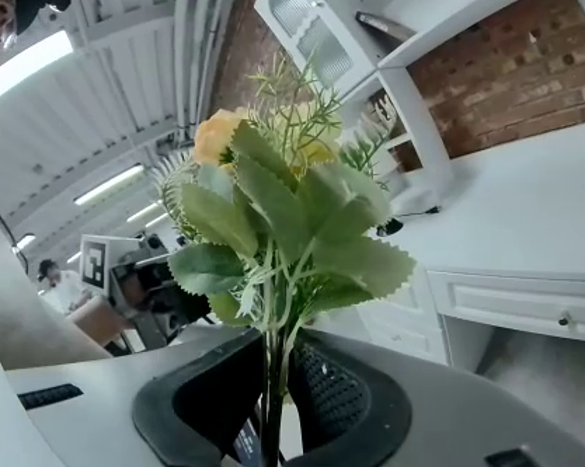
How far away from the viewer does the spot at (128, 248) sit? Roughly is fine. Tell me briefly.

The spot at (128, 248) is at a depth of 22 cm.

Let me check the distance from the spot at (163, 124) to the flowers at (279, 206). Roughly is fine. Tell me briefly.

Between the spot at (163, 124) and the flowers at (279, 206), the distance is 353 cm.

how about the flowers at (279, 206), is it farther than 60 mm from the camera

Yep

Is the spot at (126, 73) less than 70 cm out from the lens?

Nope

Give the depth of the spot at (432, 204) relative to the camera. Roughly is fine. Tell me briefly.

Seen from the camera, the spot at (432, 204) lies at a depth of 70 cm.

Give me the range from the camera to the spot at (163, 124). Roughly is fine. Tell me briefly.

In this image, the depth of the spot at (163, 124) is roughly 260 cm.

